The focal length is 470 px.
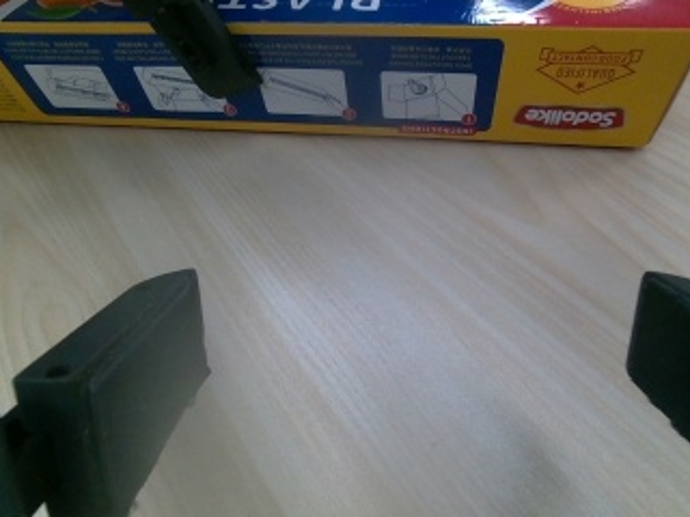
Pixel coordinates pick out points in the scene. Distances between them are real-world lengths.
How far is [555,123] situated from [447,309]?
0.091 m

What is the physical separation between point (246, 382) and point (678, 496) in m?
0.130

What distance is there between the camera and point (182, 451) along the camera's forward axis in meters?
0.147

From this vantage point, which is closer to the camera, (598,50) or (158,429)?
(158,429)

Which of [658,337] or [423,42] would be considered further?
[423,42]

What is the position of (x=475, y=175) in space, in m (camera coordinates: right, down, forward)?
(0.054, -0.034, 0.192)

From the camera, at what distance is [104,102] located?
0.221 m

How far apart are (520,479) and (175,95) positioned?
200 mm

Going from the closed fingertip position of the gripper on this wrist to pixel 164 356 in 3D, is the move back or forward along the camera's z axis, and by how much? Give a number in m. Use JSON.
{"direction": "back", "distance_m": 0.032}

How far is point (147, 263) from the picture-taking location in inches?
7.39

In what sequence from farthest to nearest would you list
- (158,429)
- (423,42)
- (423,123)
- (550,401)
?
(423,123), (423,42), (550,401), (158,429)

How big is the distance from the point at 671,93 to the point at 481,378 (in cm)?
12.7

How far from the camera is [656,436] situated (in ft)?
0.430

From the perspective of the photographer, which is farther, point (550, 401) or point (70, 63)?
point (70, 63)

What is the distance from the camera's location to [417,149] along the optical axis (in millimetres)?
204

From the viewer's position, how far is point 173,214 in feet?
0.656

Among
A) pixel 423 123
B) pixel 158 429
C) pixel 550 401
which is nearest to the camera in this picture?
pixel 158 429

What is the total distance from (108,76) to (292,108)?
3.18 inches

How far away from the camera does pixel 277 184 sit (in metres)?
0.202

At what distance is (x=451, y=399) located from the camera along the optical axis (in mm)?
145

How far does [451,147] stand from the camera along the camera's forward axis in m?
0.202

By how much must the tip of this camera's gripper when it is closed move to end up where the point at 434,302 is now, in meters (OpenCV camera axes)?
(0.016, 0.009, 0.051)

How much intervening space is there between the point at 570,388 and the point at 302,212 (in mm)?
117

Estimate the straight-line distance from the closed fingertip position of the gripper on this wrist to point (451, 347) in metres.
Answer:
0.052

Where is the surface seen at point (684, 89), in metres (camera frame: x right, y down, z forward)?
(0.155, -0.078, 0.204)

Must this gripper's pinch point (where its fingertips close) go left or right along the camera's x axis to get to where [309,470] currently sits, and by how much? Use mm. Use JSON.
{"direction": "left", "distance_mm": 26}

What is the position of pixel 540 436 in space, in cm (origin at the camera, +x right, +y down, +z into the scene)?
(5.8, 5.3, 13.5)
